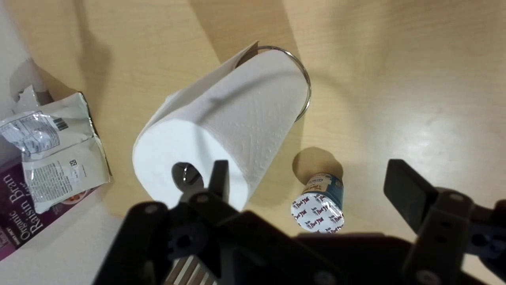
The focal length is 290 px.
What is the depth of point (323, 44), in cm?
46.8
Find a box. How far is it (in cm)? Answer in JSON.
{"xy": [23, 215], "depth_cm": 75.6}
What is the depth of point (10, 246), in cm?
73.7
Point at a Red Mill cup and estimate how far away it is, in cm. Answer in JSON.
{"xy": [318, 211], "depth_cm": 52.5}
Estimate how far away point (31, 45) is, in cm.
77.7
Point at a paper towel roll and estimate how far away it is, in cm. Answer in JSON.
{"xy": [227, 122], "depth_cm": 29.5}
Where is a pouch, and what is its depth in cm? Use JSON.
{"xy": [65, 168], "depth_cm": 77.1}
